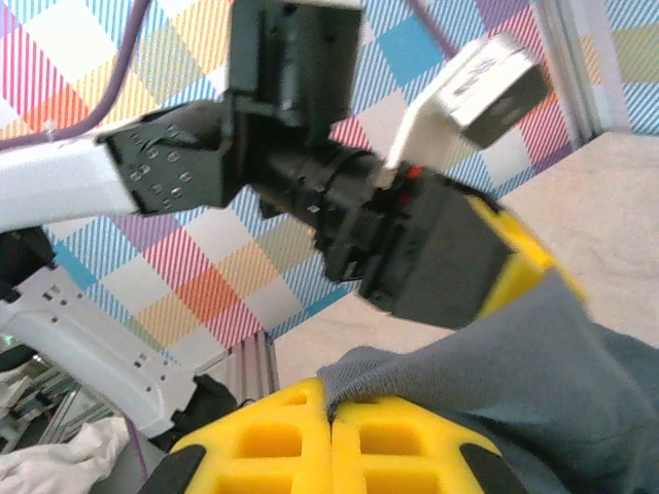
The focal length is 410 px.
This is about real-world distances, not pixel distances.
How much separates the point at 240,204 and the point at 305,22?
517mm

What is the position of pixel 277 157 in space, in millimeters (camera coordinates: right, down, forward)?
(-28, -53, 238)

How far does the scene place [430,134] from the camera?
188mm

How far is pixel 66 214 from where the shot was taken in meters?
0.279

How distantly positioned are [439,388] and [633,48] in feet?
2.474

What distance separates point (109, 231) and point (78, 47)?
0.893 feet

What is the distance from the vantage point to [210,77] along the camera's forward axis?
618mm

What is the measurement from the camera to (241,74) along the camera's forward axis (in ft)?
0.703

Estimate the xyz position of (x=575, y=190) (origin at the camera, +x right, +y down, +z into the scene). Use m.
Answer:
(0.388, -0.089, 0.621)

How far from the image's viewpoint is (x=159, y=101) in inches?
24.19

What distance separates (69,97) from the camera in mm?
591

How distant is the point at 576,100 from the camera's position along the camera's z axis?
2.401 ft

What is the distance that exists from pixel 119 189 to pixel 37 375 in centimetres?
118.8

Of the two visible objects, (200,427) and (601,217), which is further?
(601,217)

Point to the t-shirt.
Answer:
(535,359)

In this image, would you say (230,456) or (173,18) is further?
(173,18)

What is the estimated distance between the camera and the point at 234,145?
0.757 ft

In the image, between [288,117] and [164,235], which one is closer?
[288,117]
